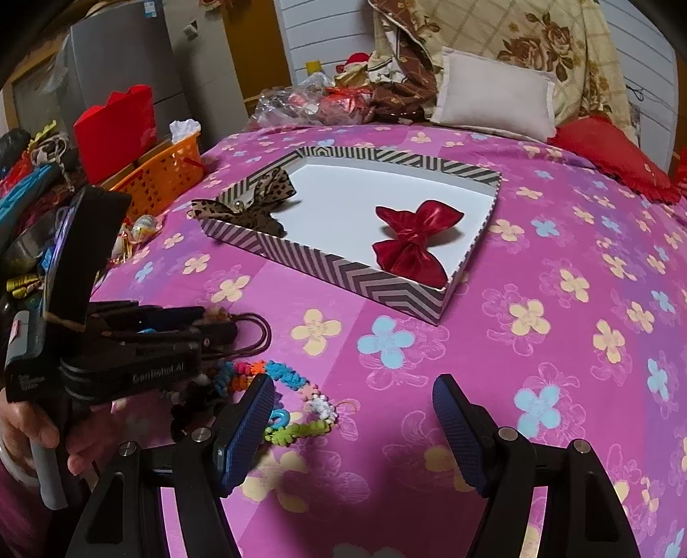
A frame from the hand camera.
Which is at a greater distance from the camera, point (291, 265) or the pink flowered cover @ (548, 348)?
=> Point (291, 265)
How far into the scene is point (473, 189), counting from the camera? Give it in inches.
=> 12.5 inches
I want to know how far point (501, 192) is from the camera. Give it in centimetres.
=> 32.2 centimetres
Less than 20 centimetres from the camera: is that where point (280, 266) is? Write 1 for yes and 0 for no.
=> 0
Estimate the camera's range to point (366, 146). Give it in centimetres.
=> 52.1 centimetres
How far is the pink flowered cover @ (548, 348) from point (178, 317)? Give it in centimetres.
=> 29.5 centimetres
